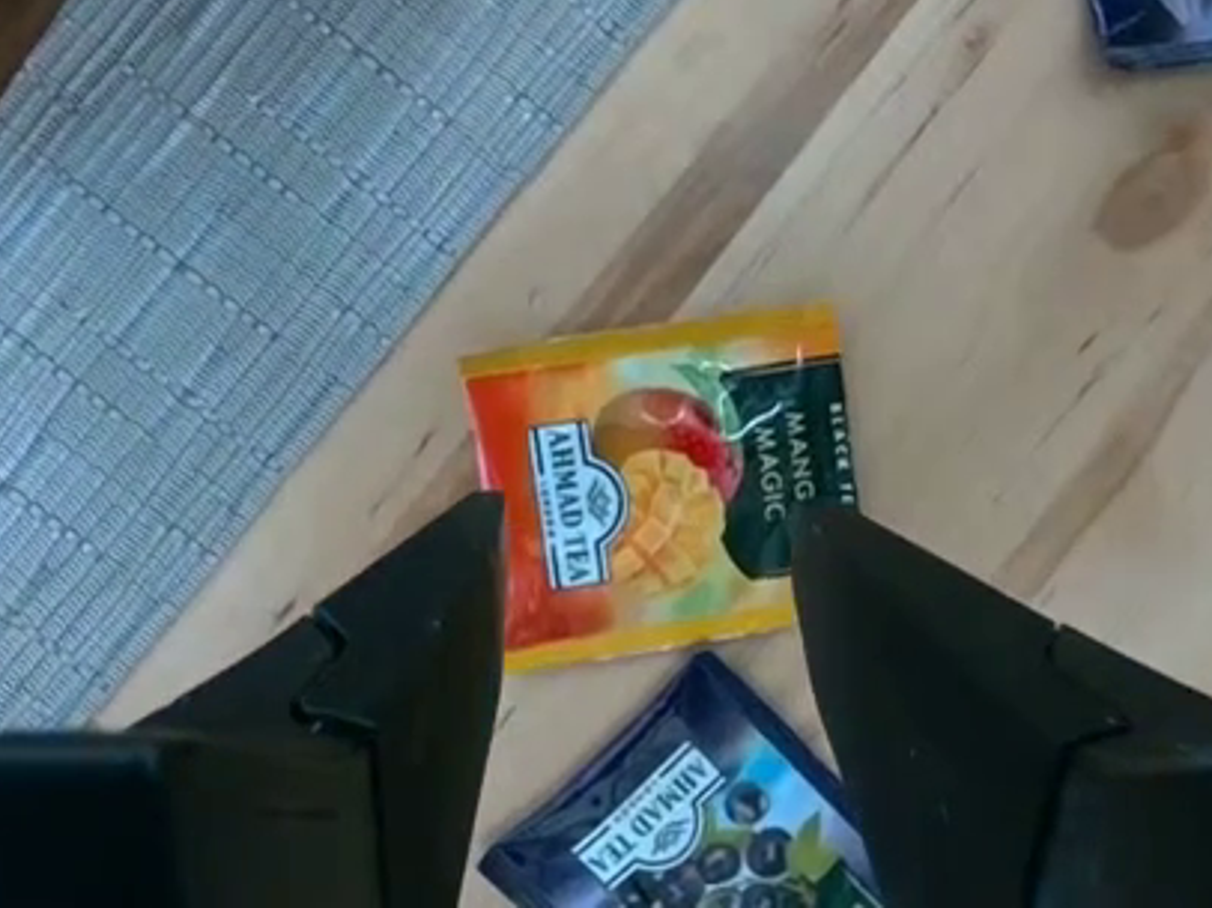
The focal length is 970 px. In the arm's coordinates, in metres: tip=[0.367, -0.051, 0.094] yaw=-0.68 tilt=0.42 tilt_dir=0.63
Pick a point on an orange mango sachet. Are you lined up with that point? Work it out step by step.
Orange mango sachet: pixel (661, 482)
Spot straight below the gripper: (589, 500)
Error right in the picture ≈ 0.014 m
Error up in the picture ≈ 0.004 m
Picture right, in the arm's axes = (cos(yaw), sin(yaw)) = (cos(-0.68), sin(-0.68)) = (0.778, -0.629)
Picture up, in the arm's axes = (-sin(yaw), cos(yaw)) = (0.629, 0.778)
Move = error right × picture right + error up × picture up = 0.014 × (0.778, -0.629) + 0.004 × (0.629, 0.778) = (0.013, -0.006) m
Target = tip + move = (0.367, -0.051) + (0.013, -0.006) = (0.380, -0.057) m
Length of the move = √(0.013² + (-0.006)²) = 0.014 m
Lined up (within 0.02 m)? 0.014 < 0.02, so yes
